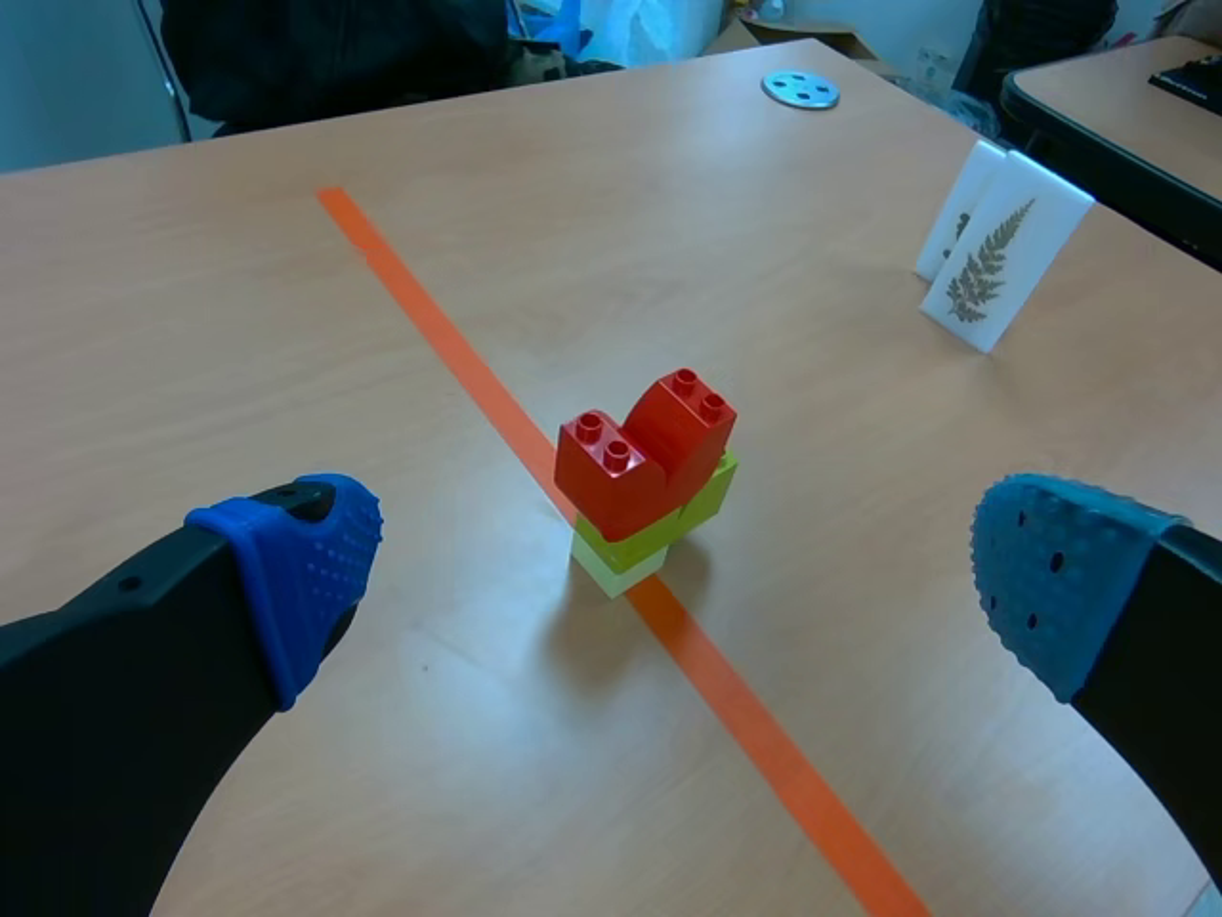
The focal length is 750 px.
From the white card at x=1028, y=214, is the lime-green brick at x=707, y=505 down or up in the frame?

down

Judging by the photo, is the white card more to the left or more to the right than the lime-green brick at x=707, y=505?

right

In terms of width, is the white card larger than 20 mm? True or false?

true

